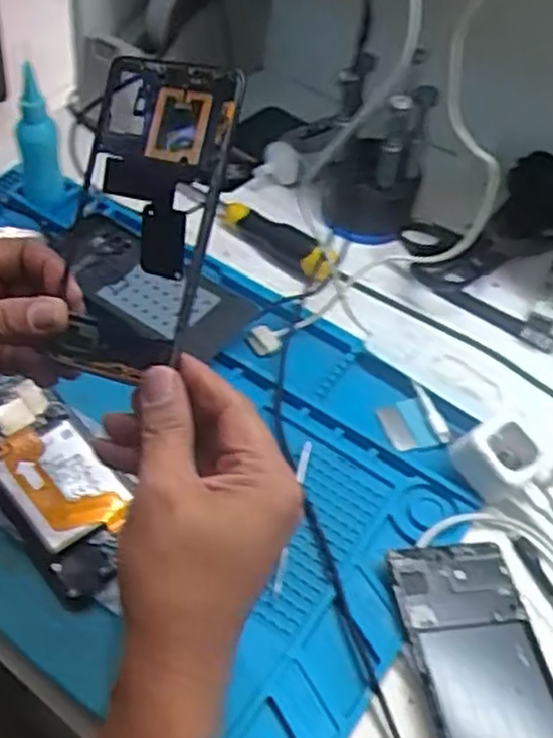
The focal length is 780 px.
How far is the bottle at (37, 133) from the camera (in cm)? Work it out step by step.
Endpoints: (26, 60), (48, 207)
True span ≈ 12.8 cm
Span in pixels = √((48 - 26)² + (207 - 60)²) = 149 px
Distance from the camera = focal length · true span / span in pixels = 780 · 12.8 / 149 = 67.0 cm
